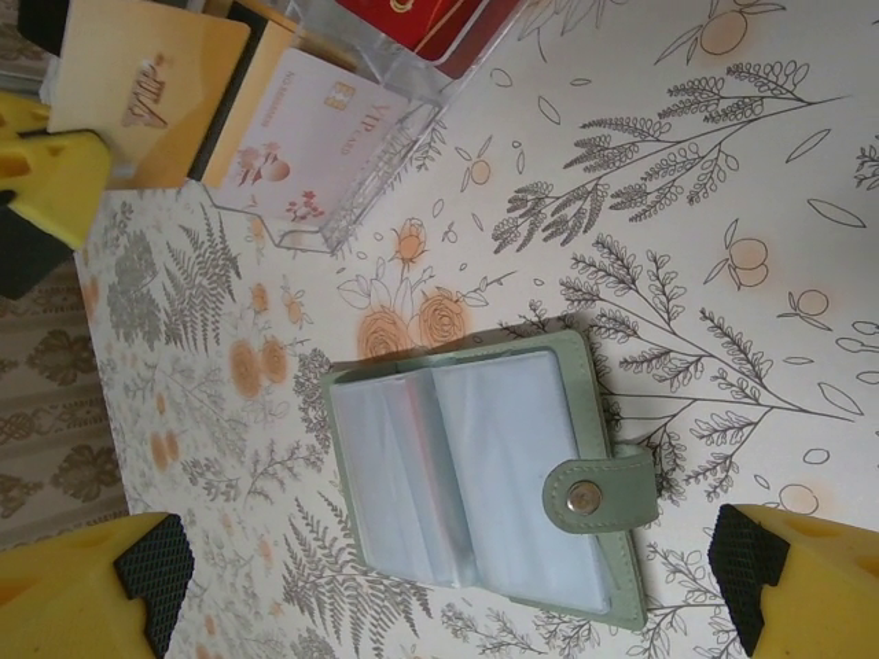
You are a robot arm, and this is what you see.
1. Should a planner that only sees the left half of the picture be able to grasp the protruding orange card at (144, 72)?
Yes
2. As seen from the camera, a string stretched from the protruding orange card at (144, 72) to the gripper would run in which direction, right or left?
Right
